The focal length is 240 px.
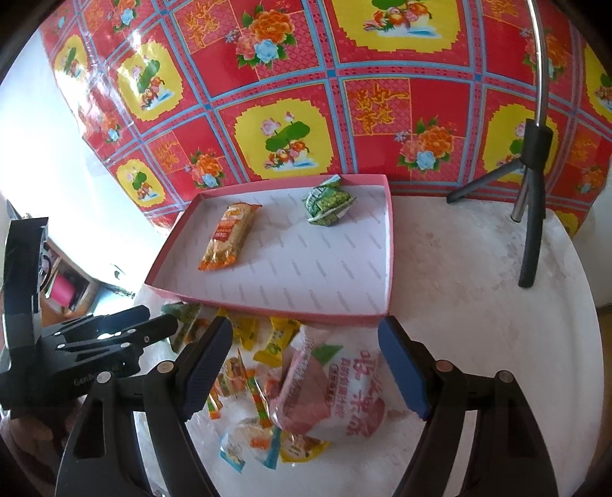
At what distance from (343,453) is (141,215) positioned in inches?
21.75

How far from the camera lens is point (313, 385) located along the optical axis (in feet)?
0.40

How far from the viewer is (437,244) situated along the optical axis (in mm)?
217

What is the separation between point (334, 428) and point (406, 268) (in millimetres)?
157

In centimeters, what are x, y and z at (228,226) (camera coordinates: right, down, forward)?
(-9.6, -3.5, 27.2)

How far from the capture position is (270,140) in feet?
0.82

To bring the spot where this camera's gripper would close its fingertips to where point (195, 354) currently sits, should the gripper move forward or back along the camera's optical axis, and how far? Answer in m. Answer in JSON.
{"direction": "back", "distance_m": 0.052}

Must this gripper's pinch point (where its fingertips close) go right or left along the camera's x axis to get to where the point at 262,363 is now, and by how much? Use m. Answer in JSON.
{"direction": "left", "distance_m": 0.040}

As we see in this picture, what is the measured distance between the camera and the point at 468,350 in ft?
0.49

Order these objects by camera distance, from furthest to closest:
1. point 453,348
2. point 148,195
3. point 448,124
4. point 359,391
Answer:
point 148,195, point 448,124, point 453,348, point 359,391

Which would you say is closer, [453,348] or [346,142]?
[453,348]

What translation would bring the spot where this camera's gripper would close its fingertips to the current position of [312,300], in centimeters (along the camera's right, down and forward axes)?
(0.4, 0.4, 8.5)

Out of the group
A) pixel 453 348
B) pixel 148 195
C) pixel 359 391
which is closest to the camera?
pixel 359 391

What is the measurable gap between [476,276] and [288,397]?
0.20 metres

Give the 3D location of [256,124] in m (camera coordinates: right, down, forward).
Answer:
(-0.058, -0.150, 0.233)

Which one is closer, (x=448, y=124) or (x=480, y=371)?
(x=480, y=371)

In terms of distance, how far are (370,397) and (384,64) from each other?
264 mm

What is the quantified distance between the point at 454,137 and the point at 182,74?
12.28 inches

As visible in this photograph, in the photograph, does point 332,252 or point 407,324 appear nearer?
point 407,324

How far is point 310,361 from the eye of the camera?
5.14 inches

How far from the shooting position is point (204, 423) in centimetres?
16.0

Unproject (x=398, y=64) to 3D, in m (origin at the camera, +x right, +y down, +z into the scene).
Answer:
(0.083, -0.175, 0.149)

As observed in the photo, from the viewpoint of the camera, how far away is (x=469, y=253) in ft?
0.66

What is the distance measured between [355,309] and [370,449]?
120 millimetres

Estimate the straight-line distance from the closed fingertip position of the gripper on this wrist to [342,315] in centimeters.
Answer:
4.7

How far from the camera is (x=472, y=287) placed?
0.587 ft

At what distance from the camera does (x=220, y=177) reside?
0.31 metres
